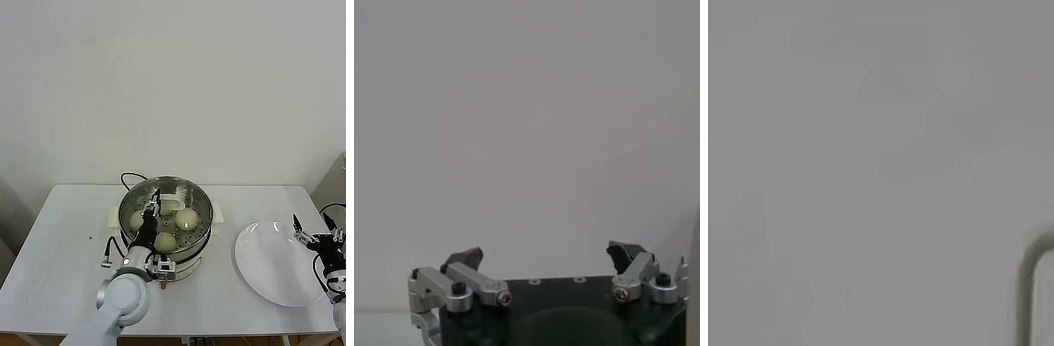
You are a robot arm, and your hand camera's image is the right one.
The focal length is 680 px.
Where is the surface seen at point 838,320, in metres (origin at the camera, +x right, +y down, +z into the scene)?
(-0.031, 0.111, 0.510)

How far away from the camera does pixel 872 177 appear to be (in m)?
0.53

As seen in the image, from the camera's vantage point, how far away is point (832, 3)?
567mm

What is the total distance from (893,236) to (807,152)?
0.09 meters

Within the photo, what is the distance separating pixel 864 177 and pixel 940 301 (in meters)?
0.11

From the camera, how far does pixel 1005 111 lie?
533 mm

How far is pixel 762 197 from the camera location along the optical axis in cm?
53.8

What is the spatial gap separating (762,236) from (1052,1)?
0.30 meters

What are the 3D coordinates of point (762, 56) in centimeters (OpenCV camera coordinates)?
(-8.9, -8.9, 56.3)

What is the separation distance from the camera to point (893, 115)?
541 millimetres

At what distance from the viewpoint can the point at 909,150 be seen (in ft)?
1.75

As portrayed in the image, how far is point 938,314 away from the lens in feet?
1.65

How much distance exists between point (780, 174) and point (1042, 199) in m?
0.20

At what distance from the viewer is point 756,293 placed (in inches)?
20.55

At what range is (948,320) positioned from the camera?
0.50m

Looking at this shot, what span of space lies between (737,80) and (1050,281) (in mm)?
289

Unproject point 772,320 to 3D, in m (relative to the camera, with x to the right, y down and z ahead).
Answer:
(-0.080, 0.111, 0.516)

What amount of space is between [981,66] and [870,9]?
0.325ft
